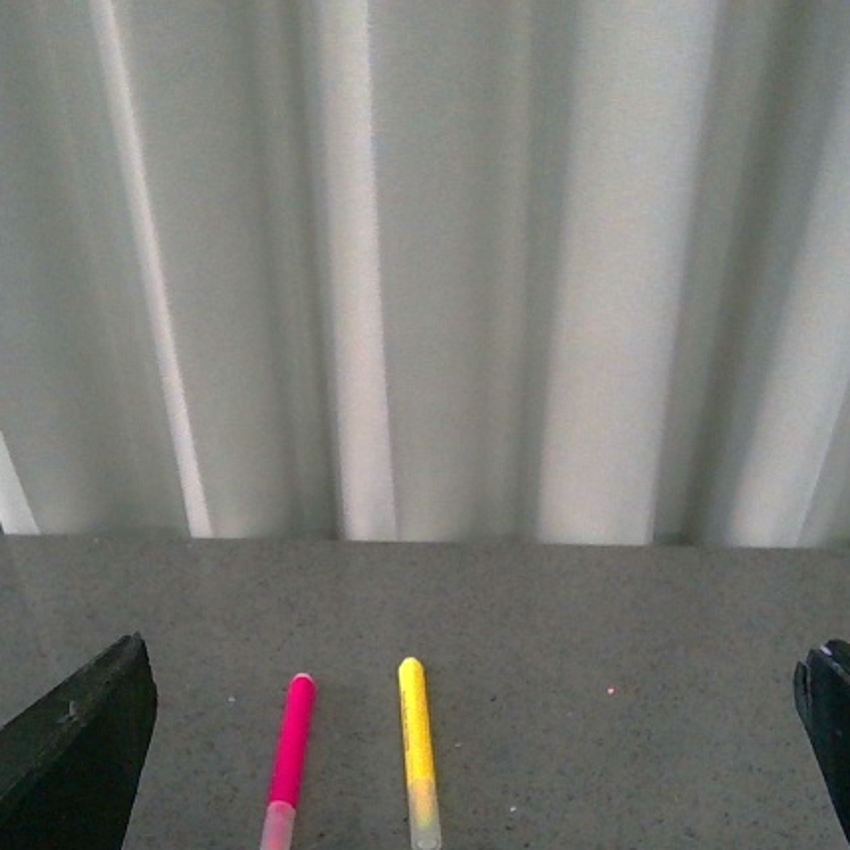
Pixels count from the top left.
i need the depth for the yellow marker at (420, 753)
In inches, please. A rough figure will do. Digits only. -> 17
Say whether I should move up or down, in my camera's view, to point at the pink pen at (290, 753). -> down
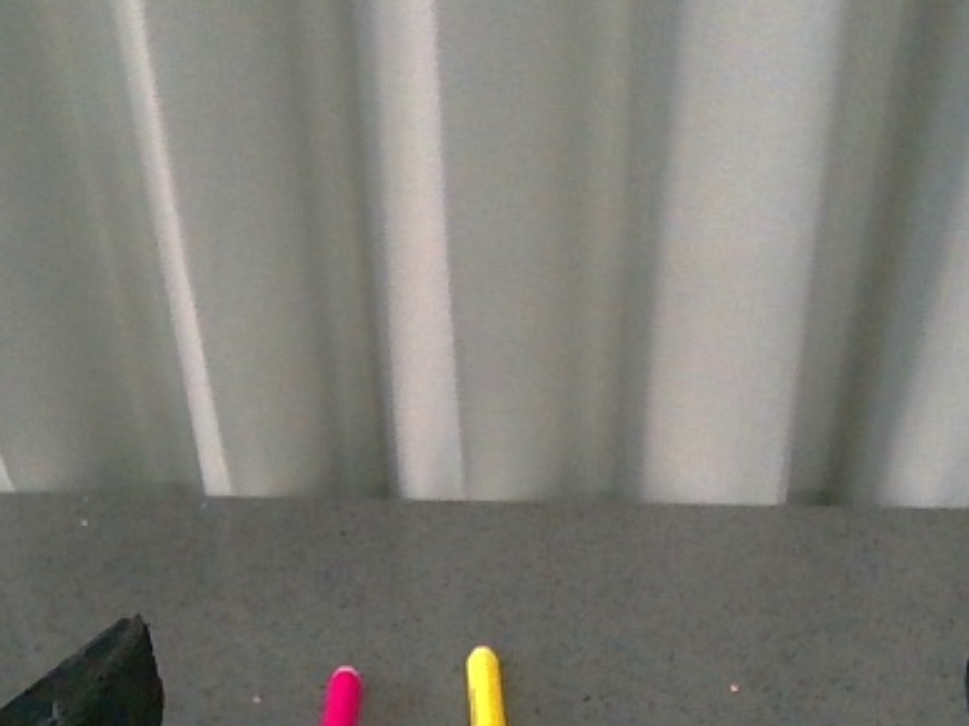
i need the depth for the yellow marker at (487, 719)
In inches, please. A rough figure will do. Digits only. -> 18
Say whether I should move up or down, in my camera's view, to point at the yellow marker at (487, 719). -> down
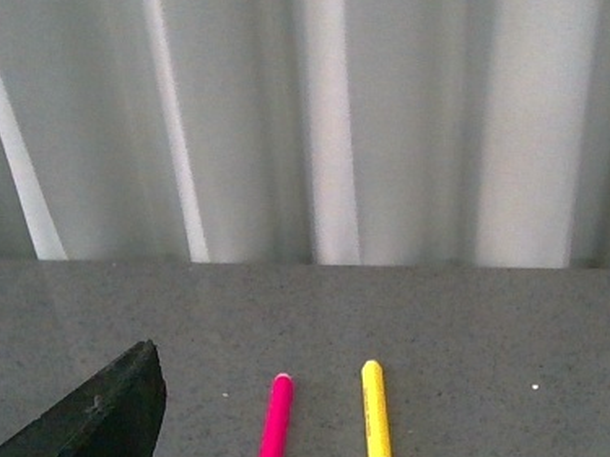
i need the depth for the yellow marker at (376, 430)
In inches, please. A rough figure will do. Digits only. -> 18
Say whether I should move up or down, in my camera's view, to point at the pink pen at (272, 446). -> down
